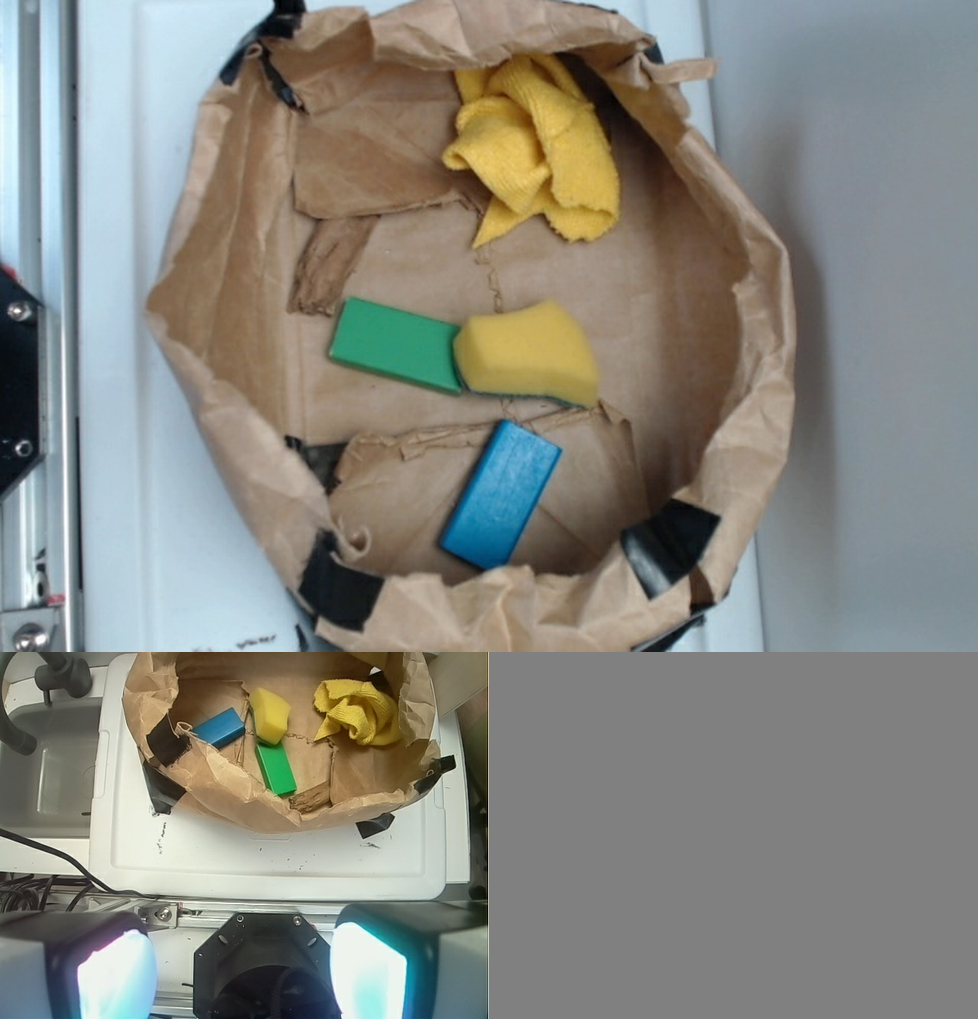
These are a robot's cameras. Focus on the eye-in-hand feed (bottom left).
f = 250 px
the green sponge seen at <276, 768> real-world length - 0.058 meters
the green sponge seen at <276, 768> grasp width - 0.031 meters
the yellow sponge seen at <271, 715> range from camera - 0.248 meters
